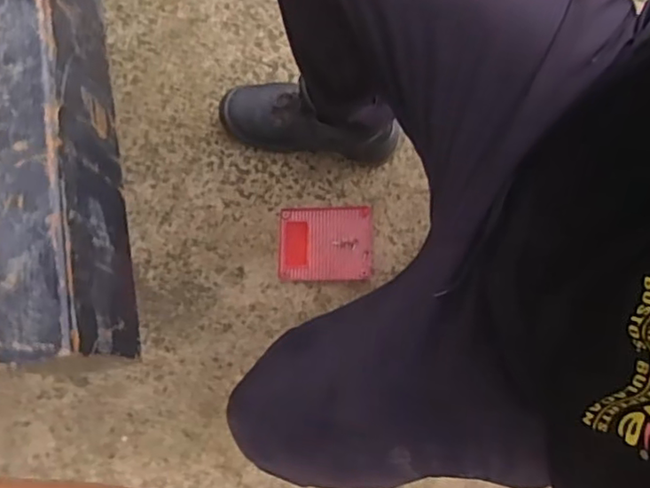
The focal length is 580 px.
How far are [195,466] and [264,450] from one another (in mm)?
271

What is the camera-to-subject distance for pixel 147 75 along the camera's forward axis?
3.450ft

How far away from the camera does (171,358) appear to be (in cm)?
91.2

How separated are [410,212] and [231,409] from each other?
1.395ft

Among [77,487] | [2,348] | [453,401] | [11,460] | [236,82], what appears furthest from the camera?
[236,82]

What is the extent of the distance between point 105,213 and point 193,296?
441 mm

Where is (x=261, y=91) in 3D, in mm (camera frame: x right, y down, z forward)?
(-103, -245, 942)

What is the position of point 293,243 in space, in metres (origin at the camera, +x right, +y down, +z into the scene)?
(-0.050, -0.001, 0.931)

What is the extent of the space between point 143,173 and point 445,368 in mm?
660

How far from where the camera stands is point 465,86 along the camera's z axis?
20.33 inches

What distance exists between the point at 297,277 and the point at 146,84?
451 millimetres

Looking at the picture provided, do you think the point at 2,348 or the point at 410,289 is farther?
the point at 410,289

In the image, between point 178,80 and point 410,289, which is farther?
point 178,80

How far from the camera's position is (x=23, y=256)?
42.6 cm

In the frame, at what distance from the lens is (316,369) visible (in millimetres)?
607

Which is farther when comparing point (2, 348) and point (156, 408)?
point (156, 408)

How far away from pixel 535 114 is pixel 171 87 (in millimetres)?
711

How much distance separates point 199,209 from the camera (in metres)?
0.967

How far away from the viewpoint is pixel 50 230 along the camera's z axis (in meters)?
0.427

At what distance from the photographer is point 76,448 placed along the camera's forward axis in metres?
0.887

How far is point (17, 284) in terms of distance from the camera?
422mm

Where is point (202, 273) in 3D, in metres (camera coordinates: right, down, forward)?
(-0.197, 0.048, 0.939)

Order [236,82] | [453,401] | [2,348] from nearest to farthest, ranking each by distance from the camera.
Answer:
1. [2,348]
2. [453,401]
3. [236,82]
